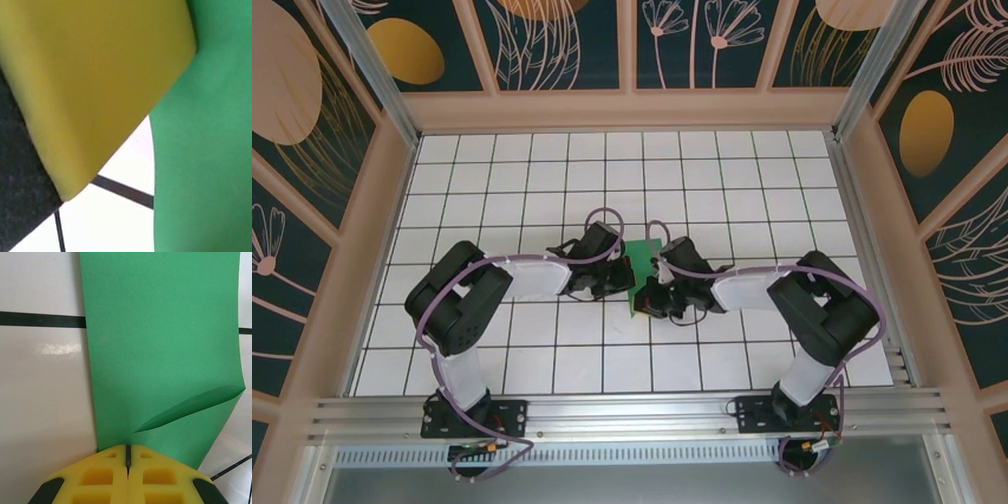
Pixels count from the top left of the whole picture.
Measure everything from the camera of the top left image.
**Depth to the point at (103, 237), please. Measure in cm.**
About 12.1 centimeters.

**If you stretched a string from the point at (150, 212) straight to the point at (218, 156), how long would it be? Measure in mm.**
About 30 millimeters.

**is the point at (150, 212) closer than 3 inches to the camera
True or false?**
False.

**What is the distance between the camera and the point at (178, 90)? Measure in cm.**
About 8.2 centimeters.

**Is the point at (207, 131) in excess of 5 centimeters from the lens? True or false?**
True.

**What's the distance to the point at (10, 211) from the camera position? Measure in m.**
About 0.054 meters.

